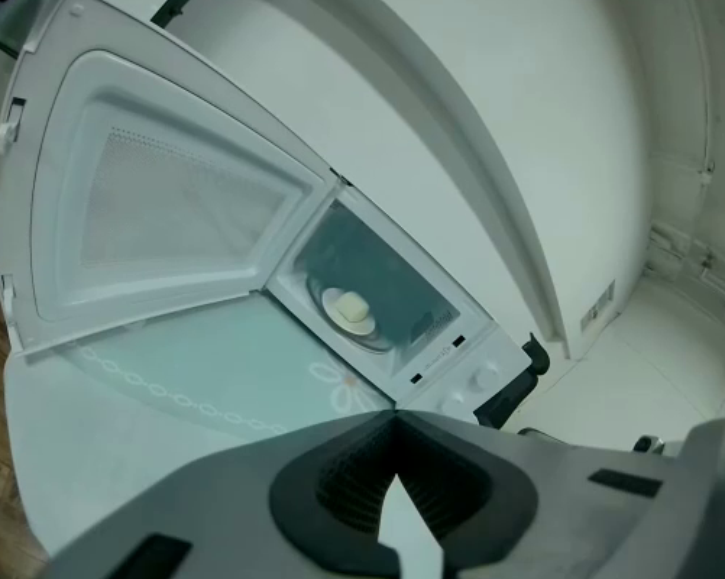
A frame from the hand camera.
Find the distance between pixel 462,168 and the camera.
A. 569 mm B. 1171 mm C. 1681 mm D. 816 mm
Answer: D
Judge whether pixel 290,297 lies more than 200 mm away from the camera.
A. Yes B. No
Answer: A
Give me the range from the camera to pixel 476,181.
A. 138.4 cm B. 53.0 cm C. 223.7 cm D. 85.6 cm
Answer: D
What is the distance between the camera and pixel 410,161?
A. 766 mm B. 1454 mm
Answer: A
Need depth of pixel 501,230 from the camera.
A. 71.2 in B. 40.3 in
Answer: B
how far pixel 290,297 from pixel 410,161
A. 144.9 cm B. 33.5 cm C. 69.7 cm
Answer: C
